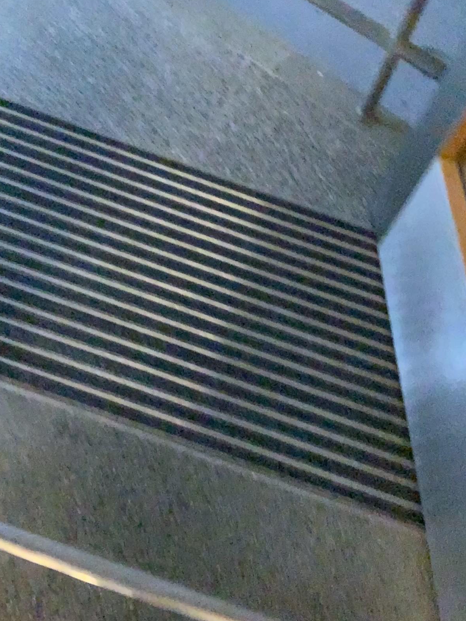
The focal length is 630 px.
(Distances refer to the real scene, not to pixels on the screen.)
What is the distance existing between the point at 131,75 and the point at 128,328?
741 millimetres

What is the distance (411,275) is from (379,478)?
1.33ft

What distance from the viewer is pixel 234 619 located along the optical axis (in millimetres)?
1045

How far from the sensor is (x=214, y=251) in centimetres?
140

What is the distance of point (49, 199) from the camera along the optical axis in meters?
1.39

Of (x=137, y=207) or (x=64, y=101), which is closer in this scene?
(x=137, y=207)

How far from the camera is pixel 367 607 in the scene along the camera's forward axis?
1.09 m

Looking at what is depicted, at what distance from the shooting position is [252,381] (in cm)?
126

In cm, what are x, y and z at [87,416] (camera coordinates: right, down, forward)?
(-27, 20, 117)

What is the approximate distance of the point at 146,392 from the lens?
1.21 meters

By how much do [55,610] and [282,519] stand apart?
15.9 inches

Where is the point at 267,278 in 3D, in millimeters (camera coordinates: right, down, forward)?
(76, -71, 1386)

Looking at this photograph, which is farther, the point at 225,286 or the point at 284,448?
the point at 225,286

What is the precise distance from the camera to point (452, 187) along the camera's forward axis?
1130 mm

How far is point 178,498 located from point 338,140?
3.29ft

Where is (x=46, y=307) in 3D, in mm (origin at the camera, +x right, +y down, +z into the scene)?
(-375, -6, 1267)

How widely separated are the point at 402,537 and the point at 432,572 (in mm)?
75

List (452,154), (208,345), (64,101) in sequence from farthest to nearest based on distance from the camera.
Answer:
1. (64,101)
2. (208,345)
3. (452,154)

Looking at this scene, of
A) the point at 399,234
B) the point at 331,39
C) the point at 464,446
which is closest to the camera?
the point at 464,446

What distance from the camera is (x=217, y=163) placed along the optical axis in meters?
1.52

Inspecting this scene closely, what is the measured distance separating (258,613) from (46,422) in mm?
495

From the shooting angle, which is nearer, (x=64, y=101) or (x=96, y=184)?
(x=96, y=184)

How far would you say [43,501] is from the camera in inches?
42.8
